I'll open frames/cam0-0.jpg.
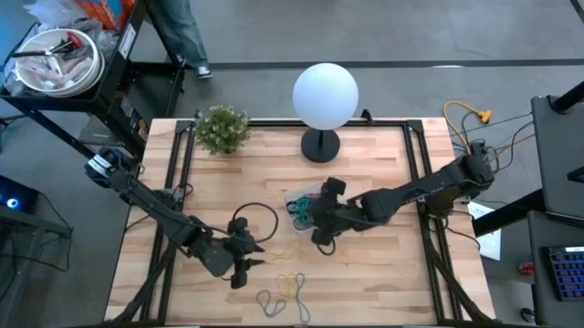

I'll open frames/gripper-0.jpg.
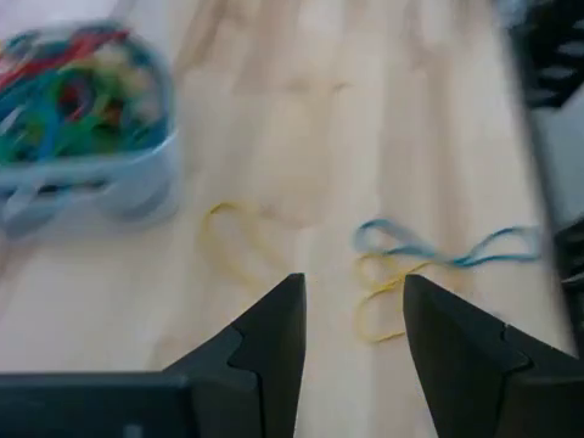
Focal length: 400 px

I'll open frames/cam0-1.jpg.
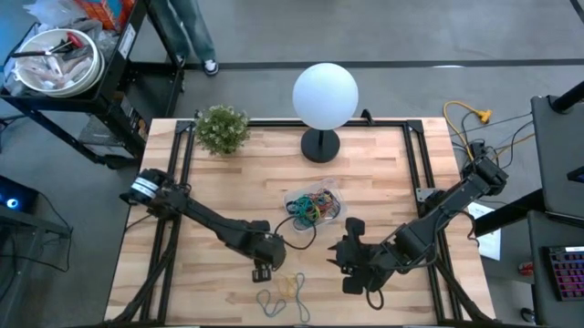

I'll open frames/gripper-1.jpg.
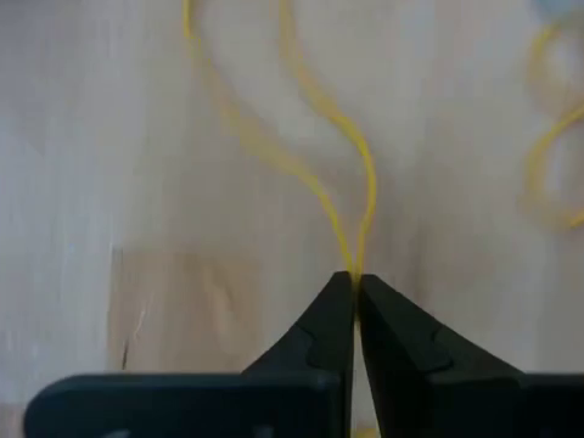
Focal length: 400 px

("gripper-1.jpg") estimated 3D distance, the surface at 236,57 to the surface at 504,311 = 11 cm.
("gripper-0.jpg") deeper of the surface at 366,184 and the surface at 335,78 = The surface at 335,78.
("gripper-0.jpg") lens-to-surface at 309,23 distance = 41 cm.
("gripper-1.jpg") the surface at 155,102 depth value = 11 cm.
